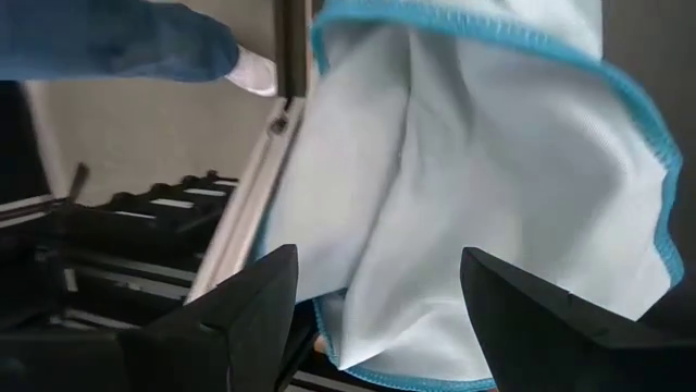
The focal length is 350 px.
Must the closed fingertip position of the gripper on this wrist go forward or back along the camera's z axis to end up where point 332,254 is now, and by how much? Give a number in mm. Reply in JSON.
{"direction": "forward", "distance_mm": 38}

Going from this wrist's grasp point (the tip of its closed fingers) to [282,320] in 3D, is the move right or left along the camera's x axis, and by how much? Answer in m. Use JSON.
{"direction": "left", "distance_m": 0.027}

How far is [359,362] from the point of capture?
0.511 feet

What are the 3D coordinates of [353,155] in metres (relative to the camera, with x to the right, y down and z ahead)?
(0.002, -0.016, 0.129)

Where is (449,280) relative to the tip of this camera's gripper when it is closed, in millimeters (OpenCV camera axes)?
(27, 12, 20)

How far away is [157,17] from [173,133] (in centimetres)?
62.2

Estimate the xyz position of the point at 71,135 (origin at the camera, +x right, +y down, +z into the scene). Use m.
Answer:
(-1.121, -0.251, 1.403)

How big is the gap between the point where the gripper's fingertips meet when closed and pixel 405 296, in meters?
0.036

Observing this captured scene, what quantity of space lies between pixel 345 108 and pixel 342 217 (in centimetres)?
4.2

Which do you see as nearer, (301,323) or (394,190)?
(394,190)

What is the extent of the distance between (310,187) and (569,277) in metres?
0.098

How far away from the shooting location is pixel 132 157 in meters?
1.326

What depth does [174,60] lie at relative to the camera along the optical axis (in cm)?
73.6

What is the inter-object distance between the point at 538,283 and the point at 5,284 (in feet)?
1.189

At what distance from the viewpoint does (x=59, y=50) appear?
0.505m

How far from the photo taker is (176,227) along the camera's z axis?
0.855 feet

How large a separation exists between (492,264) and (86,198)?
5.876 ft

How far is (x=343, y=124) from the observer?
130 millimetres

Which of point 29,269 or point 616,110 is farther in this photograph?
point 29,269

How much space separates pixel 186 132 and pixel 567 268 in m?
1.293

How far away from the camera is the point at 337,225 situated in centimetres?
14.1

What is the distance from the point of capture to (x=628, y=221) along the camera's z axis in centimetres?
10.8

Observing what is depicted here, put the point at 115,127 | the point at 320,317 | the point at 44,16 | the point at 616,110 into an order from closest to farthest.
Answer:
the point at 616,110, the point at 320,317, the point at 44,16, the point at 115,127

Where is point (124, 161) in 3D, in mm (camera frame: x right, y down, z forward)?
(-864, -139, 1343)

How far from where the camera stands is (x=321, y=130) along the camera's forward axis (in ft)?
0.444

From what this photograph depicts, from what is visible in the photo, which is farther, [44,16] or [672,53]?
[44,16]

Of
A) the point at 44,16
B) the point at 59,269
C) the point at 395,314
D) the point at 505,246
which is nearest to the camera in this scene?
the point at 505,246
